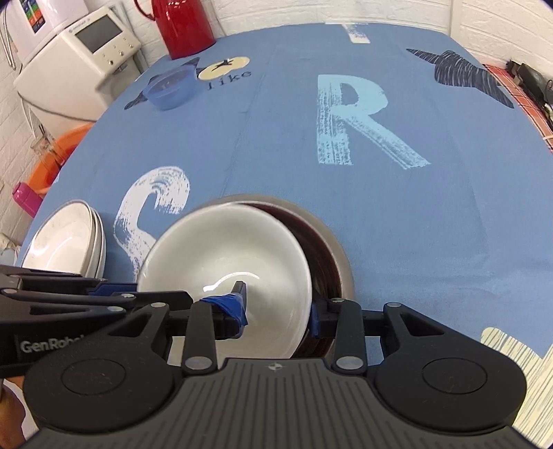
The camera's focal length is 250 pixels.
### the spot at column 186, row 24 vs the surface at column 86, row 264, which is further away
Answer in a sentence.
The spot at column 186, row 24, it's more distant.

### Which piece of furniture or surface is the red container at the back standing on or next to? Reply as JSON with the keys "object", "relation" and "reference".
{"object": "red container", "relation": "next to", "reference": "table with a blue cloth"}

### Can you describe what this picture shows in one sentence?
A black gripper reaches over a table covered with a blue cloth printed with large letters, with a white bowl tilted against a dark round dish, other dishes nearby and a white brick wall behind.

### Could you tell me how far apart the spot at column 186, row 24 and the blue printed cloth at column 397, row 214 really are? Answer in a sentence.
The distance is about 68.7 cm.

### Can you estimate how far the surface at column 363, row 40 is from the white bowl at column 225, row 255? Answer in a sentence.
My estimate is 54.8 cm.

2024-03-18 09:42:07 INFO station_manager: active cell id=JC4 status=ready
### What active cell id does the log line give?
JC4

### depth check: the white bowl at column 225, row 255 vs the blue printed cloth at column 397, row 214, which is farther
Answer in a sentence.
That would be the blue printed cloth.

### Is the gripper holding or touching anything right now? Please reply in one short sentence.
The gripper appears to be holding a white bowl.

